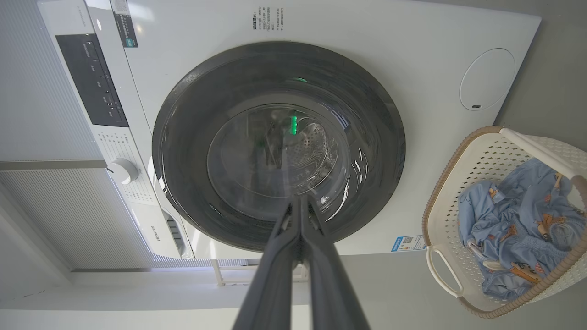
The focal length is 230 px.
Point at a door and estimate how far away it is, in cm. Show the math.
Pixel: (192, 137)
Edges: (154, 160), (403, 128)
Apparent size = √((403 - 154)² + (160 - 128)²) = 251 px
Physical size ≈ 41.5 cm
Distance = focal length × physical size / apparent size = 230 × 41.5 / 251 = 38.0 cm
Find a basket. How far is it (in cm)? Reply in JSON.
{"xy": [459, 184], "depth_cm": 40.6}
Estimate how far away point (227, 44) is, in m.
0.322
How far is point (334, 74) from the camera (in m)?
0.308
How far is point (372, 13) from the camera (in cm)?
30.2
